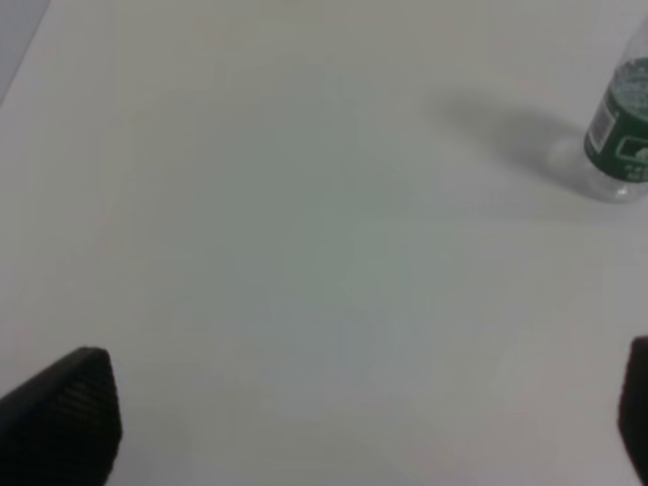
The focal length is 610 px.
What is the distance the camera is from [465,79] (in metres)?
0.464

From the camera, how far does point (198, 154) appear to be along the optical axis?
0.428 metres

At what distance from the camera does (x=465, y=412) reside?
1.043ft

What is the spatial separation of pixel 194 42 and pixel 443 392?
33.8cm

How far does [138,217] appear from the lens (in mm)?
396

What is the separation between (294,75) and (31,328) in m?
0.256

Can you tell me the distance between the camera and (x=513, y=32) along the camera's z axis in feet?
1.618

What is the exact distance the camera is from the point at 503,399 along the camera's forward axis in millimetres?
323

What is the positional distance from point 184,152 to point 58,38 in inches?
6.68

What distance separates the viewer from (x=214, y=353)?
33.8cm

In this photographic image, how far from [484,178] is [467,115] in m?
0.058

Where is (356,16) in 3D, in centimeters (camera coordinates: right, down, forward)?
(2.2, -18.8, 51.0)

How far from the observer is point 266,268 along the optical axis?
1.222 ft

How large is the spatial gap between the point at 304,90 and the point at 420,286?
185 mm

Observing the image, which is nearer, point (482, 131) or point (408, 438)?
point (408, 438)

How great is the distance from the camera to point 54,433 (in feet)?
0.331

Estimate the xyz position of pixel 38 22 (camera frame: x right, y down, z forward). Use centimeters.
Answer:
(-23.7, -18.1, 50.4)

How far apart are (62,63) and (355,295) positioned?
0.306m

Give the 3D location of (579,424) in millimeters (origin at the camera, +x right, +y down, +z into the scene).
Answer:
(127, 91, 315)

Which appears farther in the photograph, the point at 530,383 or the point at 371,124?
the point at 371,124

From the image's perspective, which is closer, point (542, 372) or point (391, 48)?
point (542, 372)
